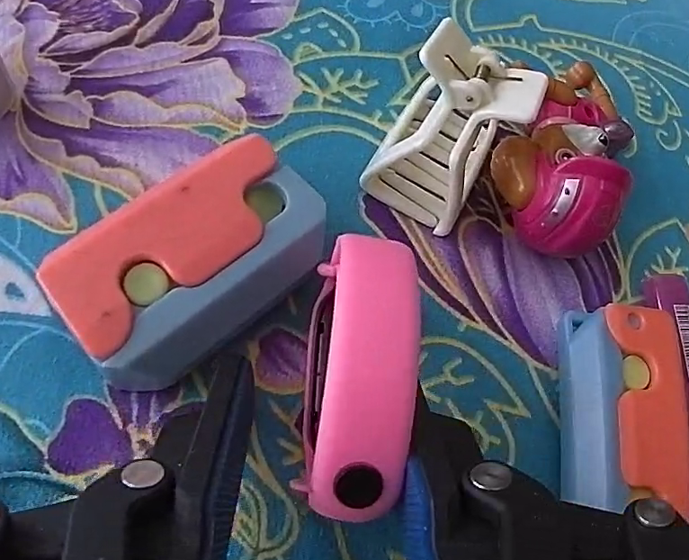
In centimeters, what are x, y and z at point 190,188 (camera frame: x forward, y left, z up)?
(13.0, 3.8, 2.2)

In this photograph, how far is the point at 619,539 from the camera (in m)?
0.071

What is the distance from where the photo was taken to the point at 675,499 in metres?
0.118

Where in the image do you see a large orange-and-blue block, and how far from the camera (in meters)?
[183,257], 0.123 meters

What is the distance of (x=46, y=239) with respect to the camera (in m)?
0.137

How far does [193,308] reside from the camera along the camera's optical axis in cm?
11.9

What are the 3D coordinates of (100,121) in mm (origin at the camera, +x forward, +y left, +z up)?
(158, 77, 49)

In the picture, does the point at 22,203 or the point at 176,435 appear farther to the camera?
the point at 22,203

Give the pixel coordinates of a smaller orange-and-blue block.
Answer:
[624,401]

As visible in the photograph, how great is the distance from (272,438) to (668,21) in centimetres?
29.4

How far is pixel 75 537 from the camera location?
63 mm

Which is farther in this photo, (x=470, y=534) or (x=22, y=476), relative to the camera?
(x=22, y=476)

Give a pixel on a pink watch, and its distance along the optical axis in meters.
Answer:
(361, 383), 0.099 meters

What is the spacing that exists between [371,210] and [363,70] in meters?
0.057

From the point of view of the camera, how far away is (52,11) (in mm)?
175

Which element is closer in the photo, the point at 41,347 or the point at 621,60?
the point at 41,347

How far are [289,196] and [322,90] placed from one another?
0.059 metres

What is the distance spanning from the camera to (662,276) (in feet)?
0.548

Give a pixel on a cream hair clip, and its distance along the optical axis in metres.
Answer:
(443, 130), 0.140 metres

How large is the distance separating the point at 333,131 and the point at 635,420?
12.5 cm

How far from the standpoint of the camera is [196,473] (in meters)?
0.081
